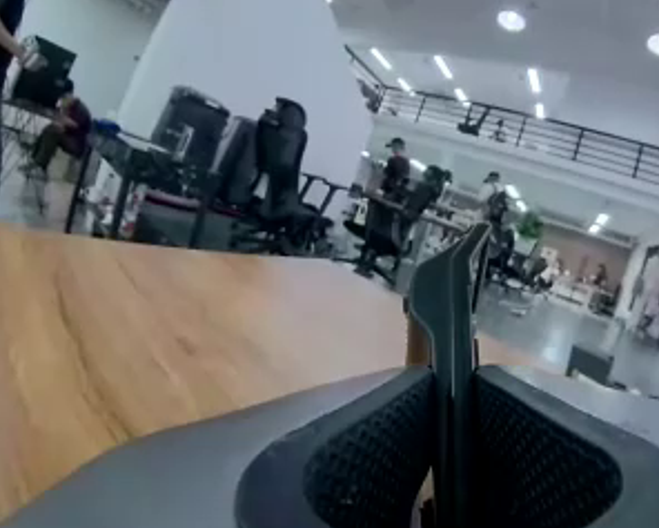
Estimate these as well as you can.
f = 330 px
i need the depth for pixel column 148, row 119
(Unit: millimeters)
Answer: 2698 millimeters.
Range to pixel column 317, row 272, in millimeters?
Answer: 1031 millimeters.
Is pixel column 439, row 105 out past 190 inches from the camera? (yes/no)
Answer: Yes.
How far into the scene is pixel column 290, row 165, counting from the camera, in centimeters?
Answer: 210 centimeters.
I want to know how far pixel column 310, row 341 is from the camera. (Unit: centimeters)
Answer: 59 centimeters.
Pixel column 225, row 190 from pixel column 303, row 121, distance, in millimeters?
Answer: 1678 millimeters.
